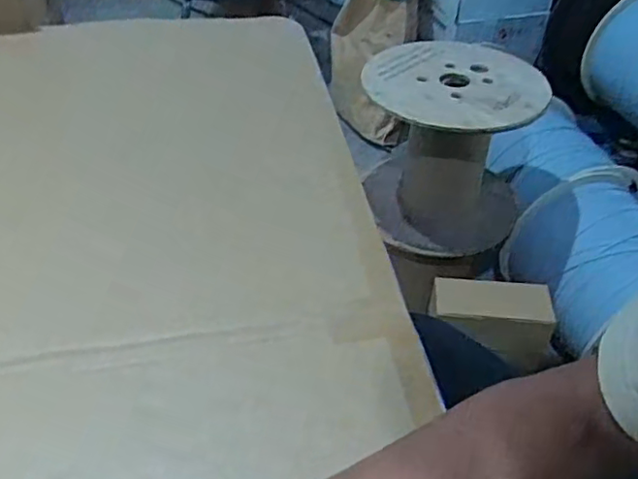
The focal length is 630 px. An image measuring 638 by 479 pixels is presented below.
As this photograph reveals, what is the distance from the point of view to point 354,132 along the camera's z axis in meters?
2.054

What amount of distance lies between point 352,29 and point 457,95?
91.2 cm

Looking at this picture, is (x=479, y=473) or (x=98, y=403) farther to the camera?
(x=98, y=403)

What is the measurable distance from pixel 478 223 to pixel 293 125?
486 mm

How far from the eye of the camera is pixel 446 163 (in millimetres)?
1318

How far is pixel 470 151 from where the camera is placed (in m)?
1.314

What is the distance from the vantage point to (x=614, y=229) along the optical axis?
1.265 meters

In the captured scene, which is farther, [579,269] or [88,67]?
[579,269]

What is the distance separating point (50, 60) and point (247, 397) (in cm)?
64.0

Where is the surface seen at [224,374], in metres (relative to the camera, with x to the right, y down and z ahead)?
(-0.073, 0.104, 0.482)

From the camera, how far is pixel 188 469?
434 mm

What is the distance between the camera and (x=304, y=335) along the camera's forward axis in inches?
20.03

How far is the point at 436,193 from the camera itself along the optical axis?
1355 millimetres

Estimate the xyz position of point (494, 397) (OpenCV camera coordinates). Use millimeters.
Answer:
(113, 102, 406)

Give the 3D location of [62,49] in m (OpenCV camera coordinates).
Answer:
(-0.367, -0.271, 0.899)

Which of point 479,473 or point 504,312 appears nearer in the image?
point 479,473

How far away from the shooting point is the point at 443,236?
4.298 feet

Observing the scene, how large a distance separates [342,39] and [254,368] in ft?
5.324

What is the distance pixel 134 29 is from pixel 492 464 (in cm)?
83.8

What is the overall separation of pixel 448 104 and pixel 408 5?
0.944 metres

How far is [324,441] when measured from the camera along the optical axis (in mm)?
446

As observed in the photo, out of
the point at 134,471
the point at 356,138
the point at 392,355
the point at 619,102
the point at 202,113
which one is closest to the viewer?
the point at 134,471

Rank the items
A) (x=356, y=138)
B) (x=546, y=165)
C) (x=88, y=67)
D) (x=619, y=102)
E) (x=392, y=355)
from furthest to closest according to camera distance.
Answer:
1. (x=356, y=138)
2. (x=619, y=102)
3. (x=546, y=165)
4. (x=88, y=67)
5. (x=392, y=355)
